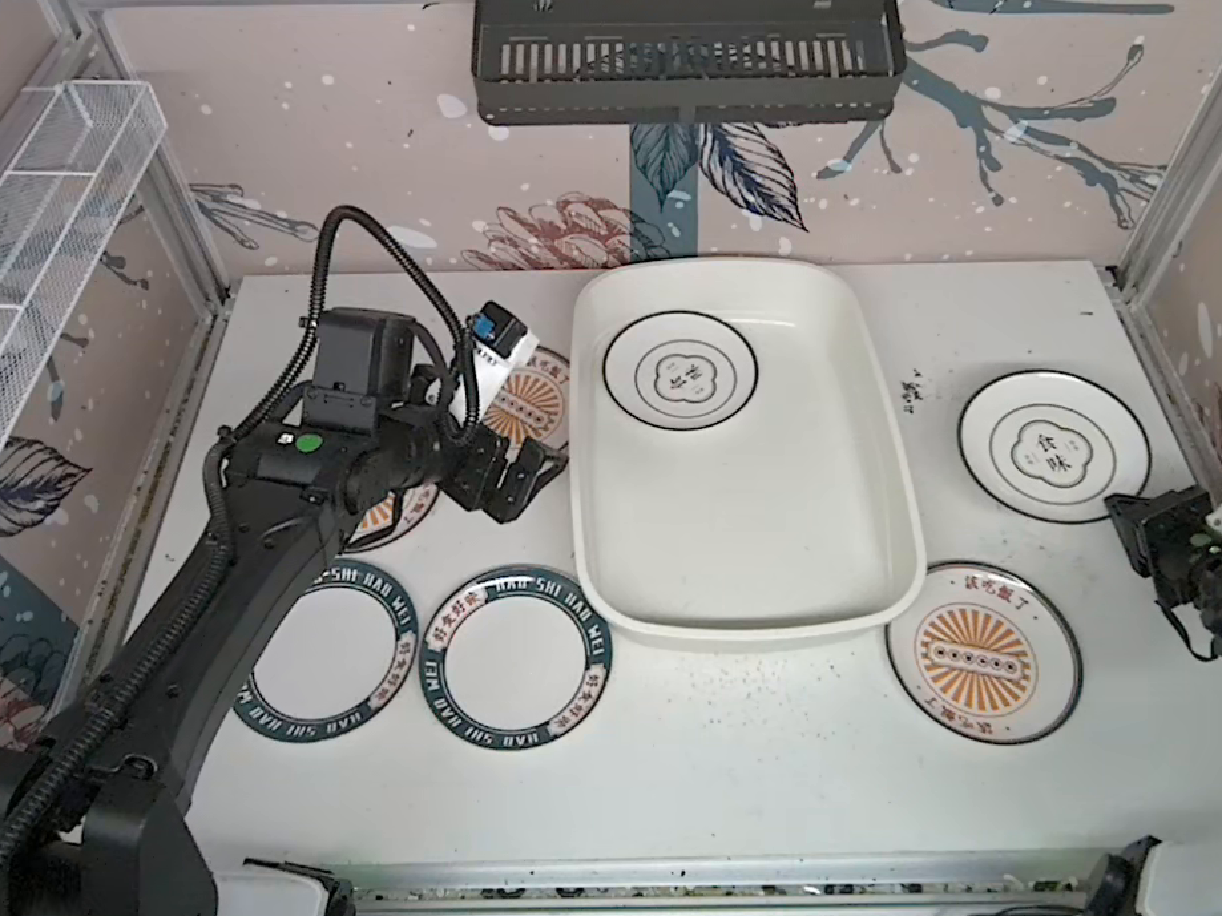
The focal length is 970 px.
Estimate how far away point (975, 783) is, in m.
0.854
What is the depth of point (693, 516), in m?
1.004
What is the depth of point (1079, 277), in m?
1.233
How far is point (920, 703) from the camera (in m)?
0.872
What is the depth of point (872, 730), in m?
0.875
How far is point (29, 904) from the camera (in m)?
0.429
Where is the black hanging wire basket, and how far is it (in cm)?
(541, 53), 95.6 cm
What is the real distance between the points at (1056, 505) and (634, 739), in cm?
45.8
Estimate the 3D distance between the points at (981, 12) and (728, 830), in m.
0.837
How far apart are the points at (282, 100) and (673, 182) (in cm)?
45.8
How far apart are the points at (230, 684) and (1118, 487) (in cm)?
81.1
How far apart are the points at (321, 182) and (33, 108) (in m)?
0.332
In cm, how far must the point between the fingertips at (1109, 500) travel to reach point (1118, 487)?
1.9
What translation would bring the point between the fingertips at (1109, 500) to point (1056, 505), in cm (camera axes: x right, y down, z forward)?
-4.9, 0.6, 0.4
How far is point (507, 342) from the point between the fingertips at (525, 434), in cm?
13.7
